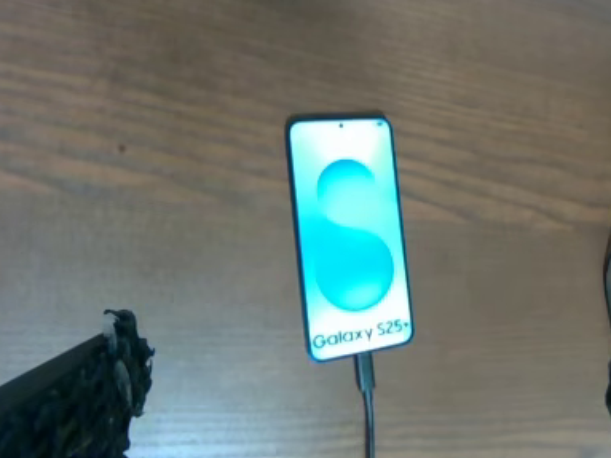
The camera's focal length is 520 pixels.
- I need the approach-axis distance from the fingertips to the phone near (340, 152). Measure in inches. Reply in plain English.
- Roughly 10 inches.
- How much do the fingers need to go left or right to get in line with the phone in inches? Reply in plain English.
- 1 inch to the left, roughly.
